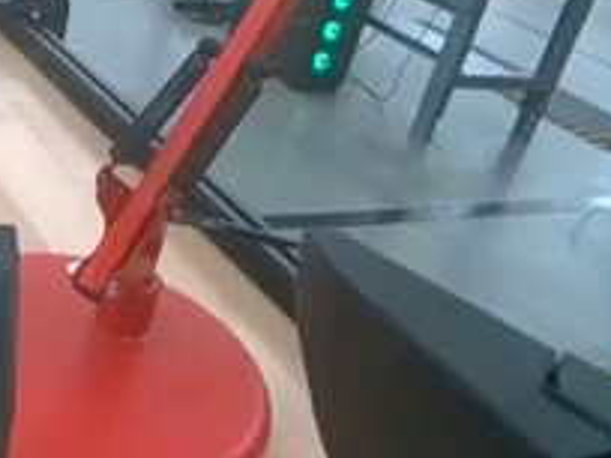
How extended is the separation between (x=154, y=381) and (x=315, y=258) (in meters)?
0.28

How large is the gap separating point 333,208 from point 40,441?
8.060ft

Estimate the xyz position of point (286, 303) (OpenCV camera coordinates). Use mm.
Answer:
(-12, 37, 511)

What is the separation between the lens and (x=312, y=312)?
10.4cm

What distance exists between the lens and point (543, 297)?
271.8cm

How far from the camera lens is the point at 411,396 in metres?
0.08

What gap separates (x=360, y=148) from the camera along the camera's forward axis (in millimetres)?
3273

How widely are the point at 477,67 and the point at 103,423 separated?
3.52 metres

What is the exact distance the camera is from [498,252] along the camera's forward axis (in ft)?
9.43

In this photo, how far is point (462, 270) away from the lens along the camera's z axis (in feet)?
8.86

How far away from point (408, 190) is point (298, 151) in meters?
0.35

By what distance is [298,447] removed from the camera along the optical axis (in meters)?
0.41

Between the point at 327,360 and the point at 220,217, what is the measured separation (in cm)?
46.3

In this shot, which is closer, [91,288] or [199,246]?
[91,288]

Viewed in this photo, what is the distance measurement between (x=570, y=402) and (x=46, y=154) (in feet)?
1.76

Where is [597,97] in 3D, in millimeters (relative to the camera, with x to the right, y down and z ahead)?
(1231, -588, 4615)

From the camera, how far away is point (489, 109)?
13.247ft

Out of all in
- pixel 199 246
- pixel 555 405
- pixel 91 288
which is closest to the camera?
pixel 555 405

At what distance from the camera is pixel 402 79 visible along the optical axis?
12.283ft

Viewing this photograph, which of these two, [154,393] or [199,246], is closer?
[154,393]

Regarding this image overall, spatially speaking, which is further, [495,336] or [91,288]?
[91,288]

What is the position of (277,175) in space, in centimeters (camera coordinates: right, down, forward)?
(-9.0, -15.6, 285.8)

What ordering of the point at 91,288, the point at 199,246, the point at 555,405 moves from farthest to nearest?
the point at 199,246 > the point at 91,288 > the point at 555,405
